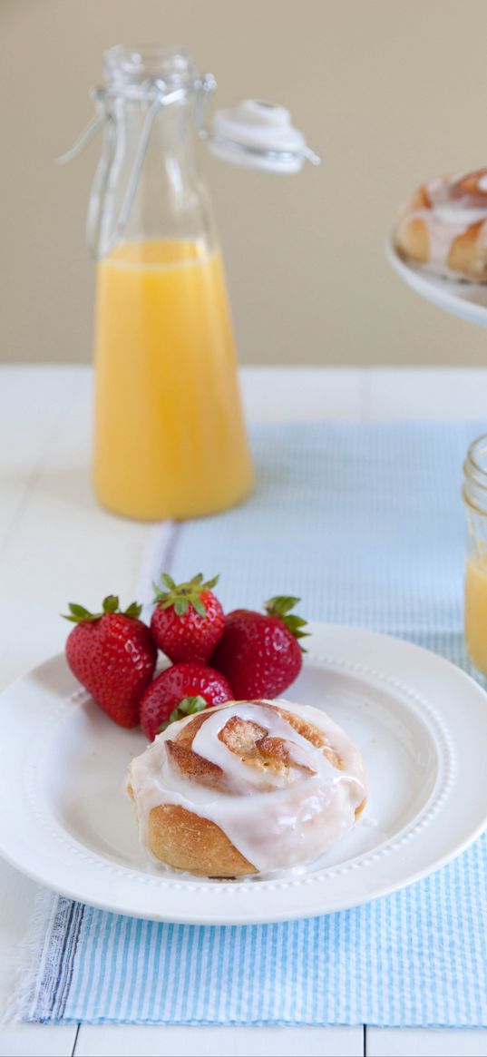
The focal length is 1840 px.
What's the biggest dimension of the wire bail closure near (153, 104)? Roughly is fine.
Somewhere around 105 millimetres.
What's the biggest dimension of the glass bottle near (159, 303)? Roughly is fine.
Somewhere around 252 millimetres.
What's the biggest dimension of the red strawberry near (112, 658)? Roughly is fine.
Somewhere around 55 millimetres.
Would the cinnamon roll near (248, 789) go between two walls 70 millimetres apart? Answer yes or no.
no
For the red strawberry near (112, 658), is its width over 63 millimetres? Answer yes or no.
no
The glass bottle near (159, 303) vs the red strawberry near (112, 658), which is nearer the lens?
The red strawberry is closer.
From the camera, how far is the cinnamon roll near (248, 789)? Roughly is fine.
694 millimetres.
what depth is the wire bail closure near (153, 104) at
Roughly is fine.
Looks like 939 millimetres.
